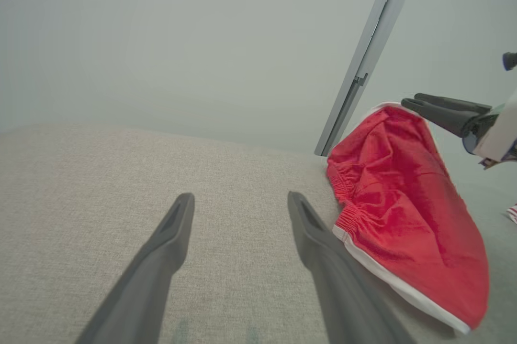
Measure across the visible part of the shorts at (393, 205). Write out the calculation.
Physical size: about 25.1 cm
Endpoints: (356, 127), (452, 327)
Size in the image = sqrt((452 - 356)^2 + (327 - 127)^2) = 222 px
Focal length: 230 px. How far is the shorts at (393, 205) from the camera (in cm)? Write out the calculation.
Distance from the camera = focal length * physical size / size in the image = 230 * 25.1 / 222 = 26.0 cm
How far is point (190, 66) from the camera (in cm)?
59.3
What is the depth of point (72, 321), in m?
0.145
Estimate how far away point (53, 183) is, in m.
0.243
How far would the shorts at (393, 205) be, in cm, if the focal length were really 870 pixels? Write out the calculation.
Distance from the camera = focal length * physical size / size in the image = 870 * 25.1 / 222 = 98.4 cm
